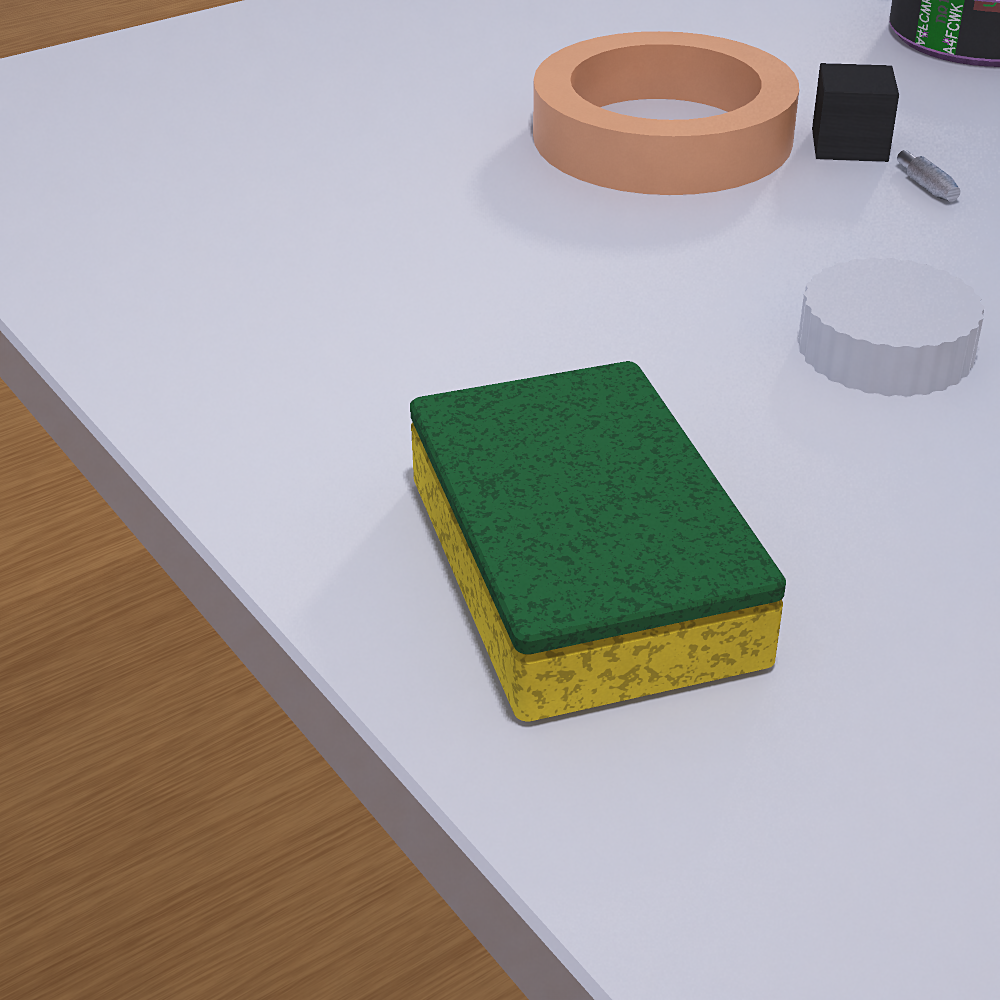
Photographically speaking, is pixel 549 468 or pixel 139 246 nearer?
pixel 549 468

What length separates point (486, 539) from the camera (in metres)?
0.381

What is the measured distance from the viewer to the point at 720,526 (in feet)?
1.260

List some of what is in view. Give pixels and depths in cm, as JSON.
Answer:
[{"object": "cap", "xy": [890, 326], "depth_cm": 47.9}, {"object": "cube", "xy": [855, 112], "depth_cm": 60.1}]

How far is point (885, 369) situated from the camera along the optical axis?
476 mm

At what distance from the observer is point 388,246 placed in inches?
22.05

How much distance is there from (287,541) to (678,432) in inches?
4.37

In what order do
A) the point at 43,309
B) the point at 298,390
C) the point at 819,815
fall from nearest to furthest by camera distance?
the point at 819,815, the point at 298,390, the point at 43,309

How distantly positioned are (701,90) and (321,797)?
2.764ft

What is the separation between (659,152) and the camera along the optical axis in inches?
22.85

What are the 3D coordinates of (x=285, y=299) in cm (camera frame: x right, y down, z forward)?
(-7.3, -6.9, 53.1)

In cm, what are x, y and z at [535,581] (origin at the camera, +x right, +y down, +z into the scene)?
(0.8, 1.9, 36.8)

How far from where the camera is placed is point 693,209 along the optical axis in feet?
1.907

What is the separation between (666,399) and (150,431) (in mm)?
158

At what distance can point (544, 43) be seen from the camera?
2.340ft

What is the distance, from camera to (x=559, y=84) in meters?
0.615

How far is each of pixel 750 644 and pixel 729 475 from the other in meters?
0.085

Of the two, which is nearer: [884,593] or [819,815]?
[819,815]
